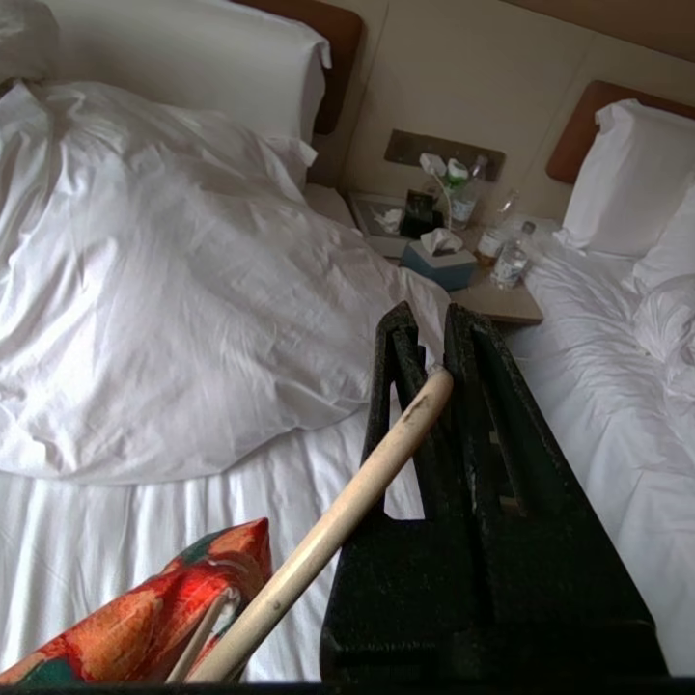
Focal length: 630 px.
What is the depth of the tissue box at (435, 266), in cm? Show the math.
True size ≈ 18.4 cm
Edge pixels: (401, 260), (472, 273)
Size in pixels = sqrt((472 - 401)^2 + (273 - 260)^2) = 72 px
Depth = focal length * true size / size in pixels = 630 * 18.4 / 72 = 161.0 cm
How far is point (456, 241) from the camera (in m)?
1.550
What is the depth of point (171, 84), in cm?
122.3
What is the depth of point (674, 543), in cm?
114.2
